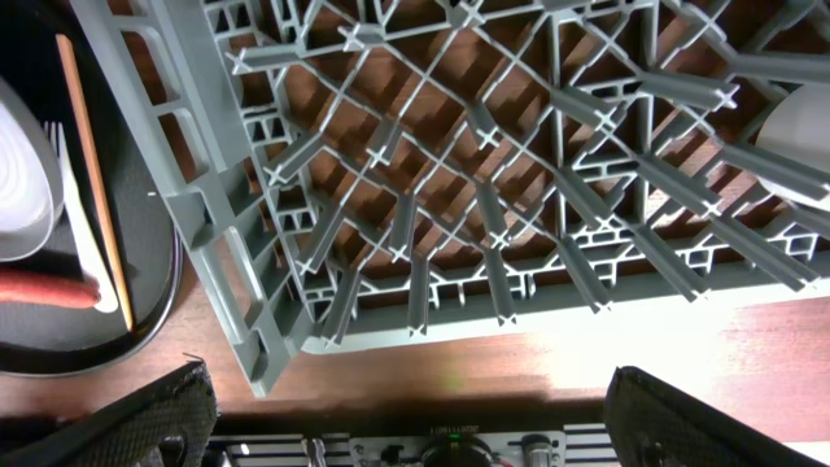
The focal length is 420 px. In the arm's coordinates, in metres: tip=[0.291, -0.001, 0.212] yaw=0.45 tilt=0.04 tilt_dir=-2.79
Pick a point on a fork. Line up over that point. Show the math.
Fork: pixel (94, 267)
Spot straight below the gripper: (425, 158)
Offset right in the picture ≈ -0.273 m
Offset up in the picture ≈ -0.099 m
Picture right, in the arm's axes = (cos(yaw), sin(yaw)) = (cos(0.45), sin(0.45)) = (0.900, 0.435)
Picture up, in the arm's axes = (-sin(yaw), cos(yaw)) = (-0.435, 0.900)
Move = offset right · picture right + offset up · picture up = -0.273 · (0.900, 0.435) + (-0.099) · (-0.435, 0.900) = (-0.203, -0.208) m
Target = tip + move = (0.291, -0.001) + (-0.203, -0.208) = (0.088, -0.209) m
Length of the move = √((-0.203)² + (-0.208)²) = 0.291 m
Already lined up (within 0.02 m)? 0.291 ≥ 0.02, so no
